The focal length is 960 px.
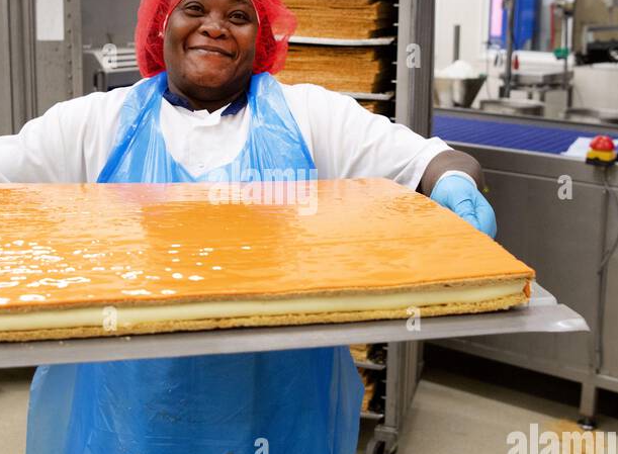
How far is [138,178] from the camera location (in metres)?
1.63

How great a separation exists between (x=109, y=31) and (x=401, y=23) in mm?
1312

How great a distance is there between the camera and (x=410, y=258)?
1167mm

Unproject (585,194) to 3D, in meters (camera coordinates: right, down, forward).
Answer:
(0.95, -0.11, 3.37)

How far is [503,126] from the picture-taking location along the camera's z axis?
4.16m

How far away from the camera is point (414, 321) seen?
1092 mm

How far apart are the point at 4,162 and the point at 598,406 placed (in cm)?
272

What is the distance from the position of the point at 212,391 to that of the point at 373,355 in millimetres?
1789

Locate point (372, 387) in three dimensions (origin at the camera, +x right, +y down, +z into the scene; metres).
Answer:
(0.22, 0.55, 3.29)

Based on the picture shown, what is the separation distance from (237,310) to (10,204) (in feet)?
1.61

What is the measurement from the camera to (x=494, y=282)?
3.70ft

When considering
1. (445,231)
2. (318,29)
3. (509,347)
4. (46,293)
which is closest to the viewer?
(46,293)

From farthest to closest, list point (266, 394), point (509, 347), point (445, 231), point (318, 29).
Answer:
point (509, 347)
point (318, 29)
point (266, 394)
point (445, 231)

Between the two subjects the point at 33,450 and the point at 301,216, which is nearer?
the point at 301,216

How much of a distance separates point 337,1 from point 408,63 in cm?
30

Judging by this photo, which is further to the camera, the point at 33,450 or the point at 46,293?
the point at 33,450

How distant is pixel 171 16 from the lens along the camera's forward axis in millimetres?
1659

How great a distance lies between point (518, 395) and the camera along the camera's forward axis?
384cm

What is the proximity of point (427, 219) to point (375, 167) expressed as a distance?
37 cm

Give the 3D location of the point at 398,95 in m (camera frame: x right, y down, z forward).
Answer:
(0.27, -0.41, 3.00)

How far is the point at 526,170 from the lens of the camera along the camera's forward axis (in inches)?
137

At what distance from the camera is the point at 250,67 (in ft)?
5.58

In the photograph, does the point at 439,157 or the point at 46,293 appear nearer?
the point at 46,293
